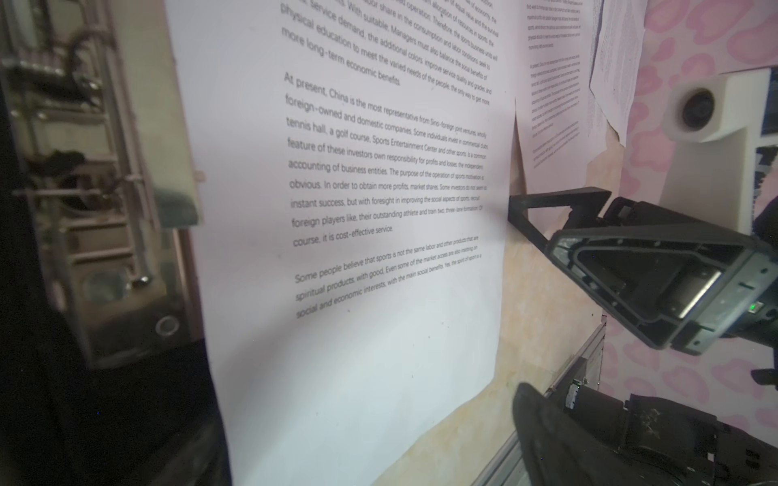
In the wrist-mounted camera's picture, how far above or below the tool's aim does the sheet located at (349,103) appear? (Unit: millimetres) up: 85
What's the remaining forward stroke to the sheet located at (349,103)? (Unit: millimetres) 61
